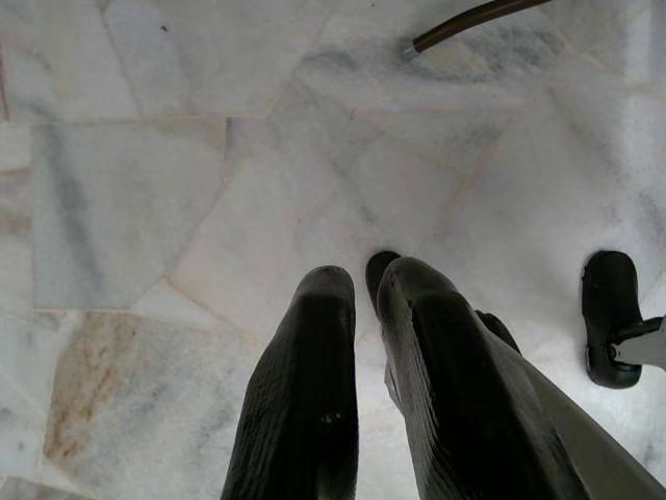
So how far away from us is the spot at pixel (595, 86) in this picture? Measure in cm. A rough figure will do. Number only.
63

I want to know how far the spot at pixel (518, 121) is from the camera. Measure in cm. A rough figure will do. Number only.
64

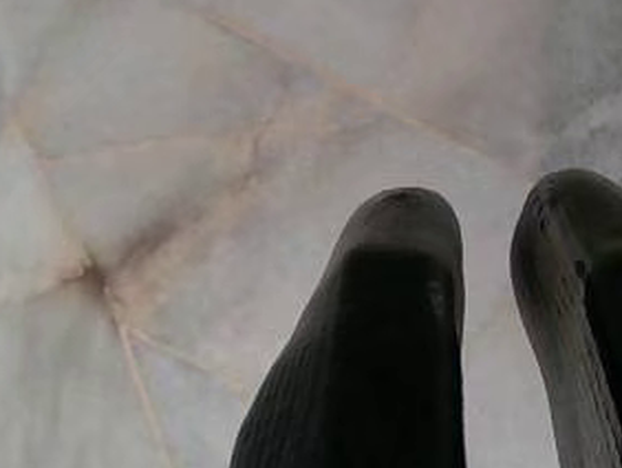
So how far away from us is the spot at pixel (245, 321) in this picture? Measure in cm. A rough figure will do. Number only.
71

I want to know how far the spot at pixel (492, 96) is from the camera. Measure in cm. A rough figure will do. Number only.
66

